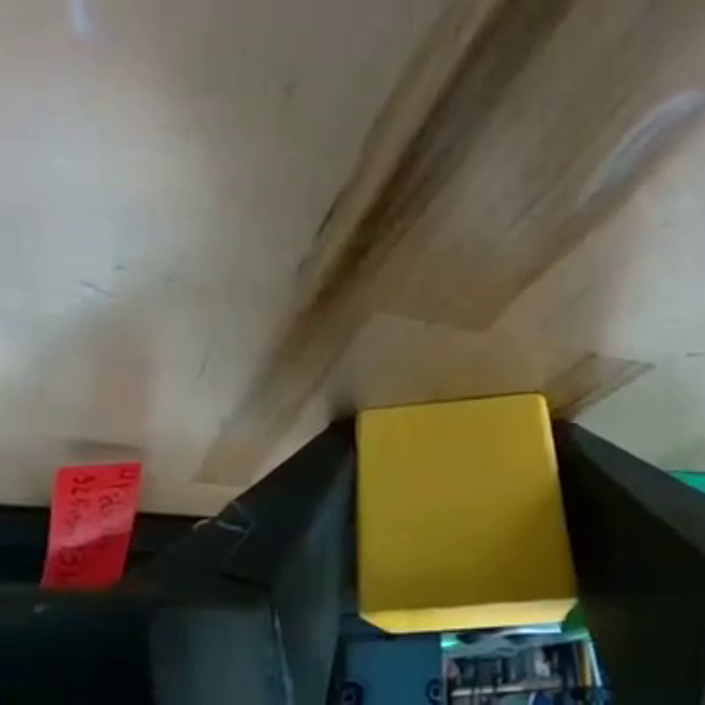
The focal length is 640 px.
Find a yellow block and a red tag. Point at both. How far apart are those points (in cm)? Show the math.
Yellow block: pixel (463, 510), depth ≈ 9.1 cm
Red tag: pixel (91, 523), depth ≈ 11.8 cm
Offset in the image plane ≈ 6.8 cm
Depth offset = 11.8 - 9.1 = 2.7 cm
Distance = sqrt(offset in the image plane^2 + depth offset^2) = sqrt(6.8^2 + 2.7^2) = 7.3 cm
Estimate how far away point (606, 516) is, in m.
0.084
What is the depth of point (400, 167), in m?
0.062
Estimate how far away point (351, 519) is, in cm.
9.3
